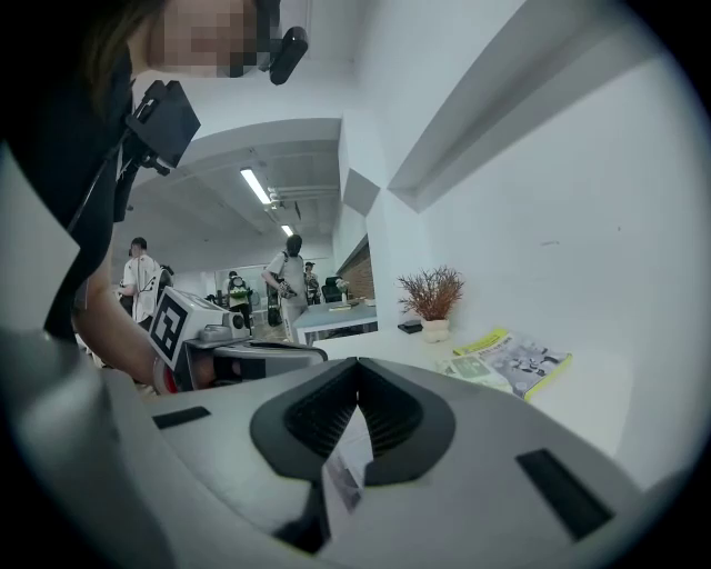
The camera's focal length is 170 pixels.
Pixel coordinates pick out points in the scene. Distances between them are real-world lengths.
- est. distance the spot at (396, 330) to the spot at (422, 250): 42.1 cm
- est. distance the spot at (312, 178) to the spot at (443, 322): 353.0 cm
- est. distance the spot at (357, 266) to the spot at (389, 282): 194.3 cm
